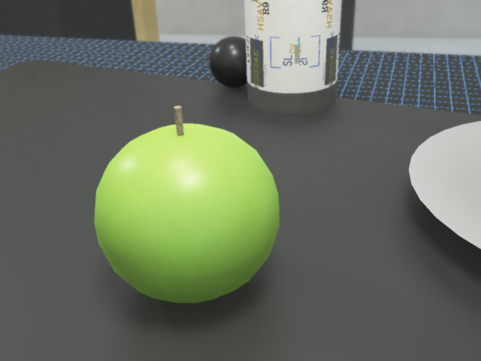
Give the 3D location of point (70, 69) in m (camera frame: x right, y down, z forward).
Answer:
(-0.160, -0.104, 0.476)

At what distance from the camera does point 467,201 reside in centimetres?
23.2

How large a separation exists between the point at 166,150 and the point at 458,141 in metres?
0.180

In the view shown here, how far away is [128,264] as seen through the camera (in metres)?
0.168

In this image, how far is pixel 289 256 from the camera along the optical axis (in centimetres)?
21.6

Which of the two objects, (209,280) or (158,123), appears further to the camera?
(158,123)

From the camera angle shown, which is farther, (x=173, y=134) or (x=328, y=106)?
(x=328, y=106)

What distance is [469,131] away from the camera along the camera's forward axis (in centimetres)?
28.5

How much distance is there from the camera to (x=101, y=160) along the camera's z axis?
305mm

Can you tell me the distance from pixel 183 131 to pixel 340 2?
0.213 metres

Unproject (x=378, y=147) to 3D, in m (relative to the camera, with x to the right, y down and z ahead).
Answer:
(0.083, -0.020, 0.305)

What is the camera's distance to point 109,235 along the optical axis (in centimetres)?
16.9

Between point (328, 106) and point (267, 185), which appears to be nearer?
point (267, 185)

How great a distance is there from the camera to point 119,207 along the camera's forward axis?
0.538 feet

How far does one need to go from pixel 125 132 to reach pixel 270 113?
102mm

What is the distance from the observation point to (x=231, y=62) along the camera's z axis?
1.267 ft

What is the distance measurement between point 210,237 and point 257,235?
0.018 meters
